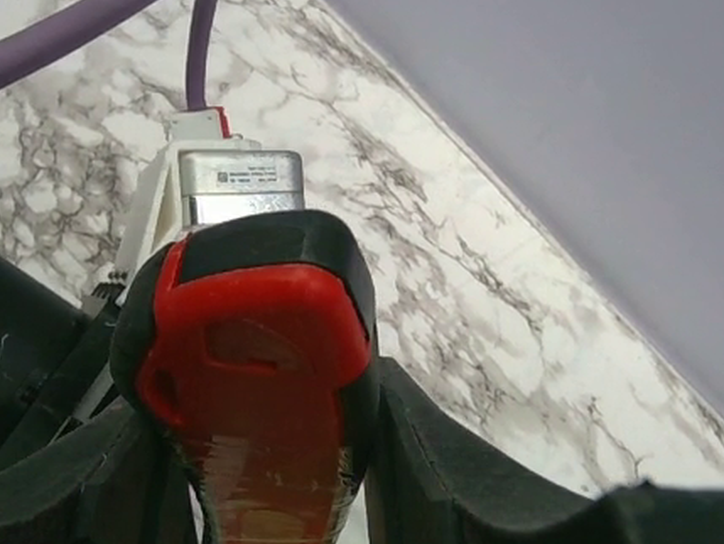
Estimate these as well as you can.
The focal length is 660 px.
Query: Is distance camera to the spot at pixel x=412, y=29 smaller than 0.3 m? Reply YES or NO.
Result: NO.
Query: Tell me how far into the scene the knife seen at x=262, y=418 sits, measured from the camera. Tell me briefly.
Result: 0.091 m, roughly.
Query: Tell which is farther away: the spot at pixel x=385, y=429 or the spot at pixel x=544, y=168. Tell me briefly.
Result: The spot at pixel x=544, y=168, I'd say.
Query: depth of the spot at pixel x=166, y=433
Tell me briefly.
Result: 0.096 m or so.
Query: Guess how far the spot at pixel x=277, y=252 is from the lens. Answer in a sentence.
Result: It's about 0.077 m away.
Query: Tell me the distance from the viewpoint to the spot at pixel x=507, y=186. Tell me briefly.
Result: Around 0.612 m.
